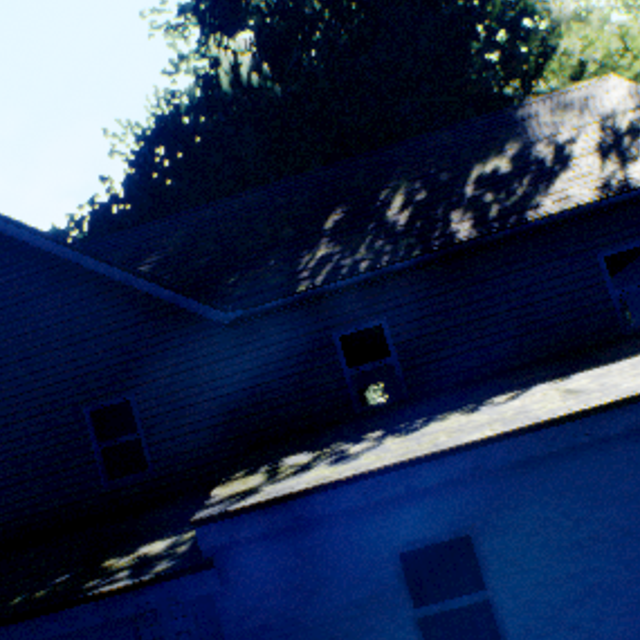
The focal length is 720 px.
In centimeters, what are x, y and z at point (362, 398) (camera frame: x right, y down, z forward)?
(201, 386, 3402)

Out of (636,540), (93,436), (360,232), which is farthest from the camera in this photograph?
(360,232)

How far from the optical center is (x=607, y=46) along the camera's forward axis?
21274mm

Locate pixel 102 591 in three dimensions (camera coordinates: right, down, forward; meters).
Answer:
(-2.52, 3.15, 7.93)

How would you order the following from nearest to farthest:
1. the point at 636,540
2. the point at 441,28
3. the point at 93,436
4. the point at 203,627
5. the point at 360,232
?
the point at 636,540, the point at 203,627, the point at 93,436, the point at 360,232, the point at 441,28

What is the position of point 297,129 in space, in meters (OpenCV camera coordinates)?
(-0.78, -6.23, 24.97)

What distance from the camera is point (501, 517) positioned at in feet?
25.8

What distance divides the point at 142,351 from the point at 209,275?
2.46 metres

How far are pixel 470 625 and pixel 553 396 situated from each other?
10.0 ft

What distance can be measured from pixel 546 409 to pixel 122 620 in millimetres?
8974

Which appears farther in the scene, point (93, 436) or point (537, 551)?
point (93, 436)

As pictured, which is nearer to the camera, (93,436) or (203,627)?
(203,627)

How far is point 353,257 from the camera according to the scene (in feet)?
46.3

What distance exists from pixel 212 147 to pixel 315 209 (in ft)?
47.2

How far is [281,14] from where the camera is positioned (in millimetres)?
29366

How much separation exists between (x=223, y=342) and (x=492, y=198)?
603 centimetres

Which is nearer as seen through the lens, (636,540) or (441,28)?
(636,540)

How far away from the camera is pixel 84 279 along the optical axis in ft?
46.5

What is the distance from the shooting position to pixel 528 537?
7808 millimetres

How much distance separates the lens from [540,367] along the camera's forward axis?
12.2 meters

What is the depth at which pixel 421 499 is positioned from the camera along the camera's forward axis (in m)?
7.99

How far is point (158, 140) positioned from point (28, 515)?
20.3m

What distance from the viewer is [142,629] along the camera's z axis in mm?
12766
